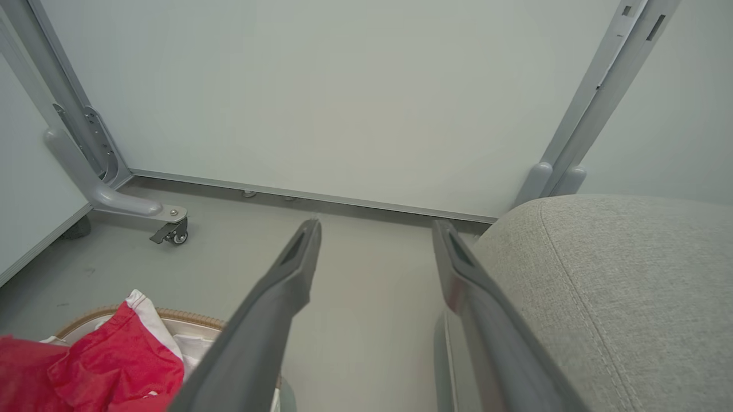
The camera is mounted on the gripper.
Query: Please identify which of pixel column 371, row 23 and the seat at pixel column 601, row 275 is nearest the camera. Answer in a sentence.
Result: Of pixel column 371, row 23 and the seat at pixel column 601, row 275, the shallower in depth is the seat at pixel column 601, row 275.
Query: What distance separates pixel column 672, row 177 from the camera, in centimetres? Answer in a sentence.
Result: The distance between the lens and pixel column 672, row 177 is 52.5 centimetres.
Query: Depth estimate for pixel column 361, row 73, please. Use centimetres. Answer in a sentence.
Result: The camera is separated from pixel column 361, row 73 by 48.1 centimetres.
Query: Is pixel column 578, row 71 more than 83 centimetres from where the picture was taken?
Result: No.
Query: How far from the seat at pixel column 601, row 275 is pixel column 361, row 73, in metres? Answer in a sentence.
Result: Between pixel column 361, row 73 and the seat at pixel column 601, row 275, the distance is 0.432 metres.
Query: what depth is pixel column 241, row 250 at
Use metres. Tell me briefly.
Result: Pixel column 241, row 250 sits 0.623 metres from the camera.
